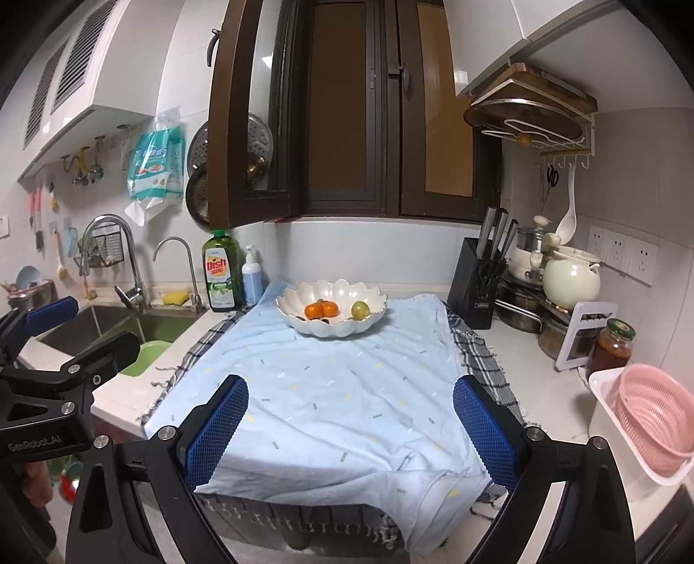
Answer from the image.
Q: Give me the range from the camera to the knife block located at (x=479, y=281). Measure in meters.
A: Close to 0.622 meters.
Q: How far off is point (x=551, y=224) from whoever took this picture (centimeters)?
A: Looks like 59.5 centimeters.
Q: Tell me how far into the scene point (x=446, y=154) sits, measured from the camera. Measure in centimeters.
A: Roughly 74.4 centimeters from the viewpoint.
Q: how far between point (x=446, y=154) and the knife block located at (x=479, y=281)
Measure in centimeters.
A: Roughly 44.3 centimeters.
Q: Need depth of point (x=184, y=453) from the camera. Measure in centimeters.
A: I'd say 6.2 centimeters.
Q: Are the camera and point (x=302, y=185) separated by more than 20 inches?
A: Yes.
